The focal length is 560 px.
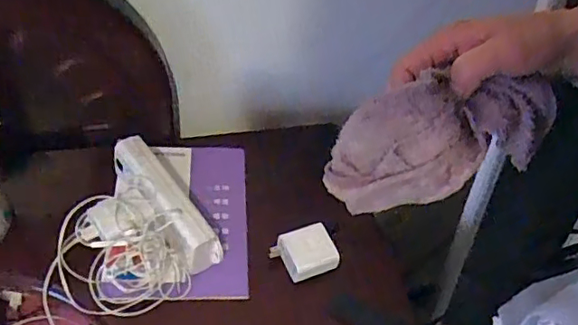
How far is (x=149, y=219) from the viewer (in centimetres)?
59.3

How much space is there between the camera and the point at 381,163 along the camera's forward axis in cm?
37.6

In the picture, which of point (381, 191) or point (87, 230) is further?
point (87, 230)

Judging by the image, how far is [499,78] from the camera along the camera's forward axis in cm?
37.7

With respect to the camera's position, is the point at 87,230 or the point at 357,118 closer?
the point at 357,118

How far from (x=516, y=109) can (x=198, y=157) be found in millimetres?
420

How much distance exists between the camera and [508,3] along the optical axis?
77.0 centimetres

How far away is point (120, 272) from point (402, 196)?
1.069ft

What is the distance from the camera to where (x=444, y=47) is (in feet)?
1.27

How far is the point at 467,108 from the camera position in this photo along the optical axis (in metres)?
0.38

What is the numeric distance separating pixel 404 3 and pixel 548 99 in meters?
0.39

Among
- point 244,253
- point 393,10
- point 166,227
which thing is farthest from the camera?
point 393,10

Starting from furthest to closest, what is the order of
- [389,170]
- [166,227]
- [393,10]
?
[393,10] > [166,227] > [389,170]

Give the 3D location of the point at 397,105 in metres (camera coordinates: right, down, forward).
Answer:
(0.071, -0.037, 0.362)

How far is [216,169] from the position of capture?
70.2 centimetres

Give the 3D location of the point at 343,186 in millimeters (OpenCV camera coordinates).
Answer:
(39, 17, 396)

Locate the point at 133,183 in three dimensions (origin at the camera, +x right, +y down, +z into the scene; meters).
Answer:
(-0.169, 0.023, 0.604)

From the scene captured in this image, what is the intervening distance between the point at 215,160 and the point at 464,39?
395 millimetres

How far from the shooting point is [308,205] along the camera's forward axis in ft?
2.23

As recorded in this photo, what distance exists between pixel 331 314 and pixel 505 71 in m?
0.37

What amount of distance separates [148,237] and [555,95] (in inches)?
15.90

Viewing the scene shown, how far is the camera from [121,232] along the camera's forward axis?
0.60 metres
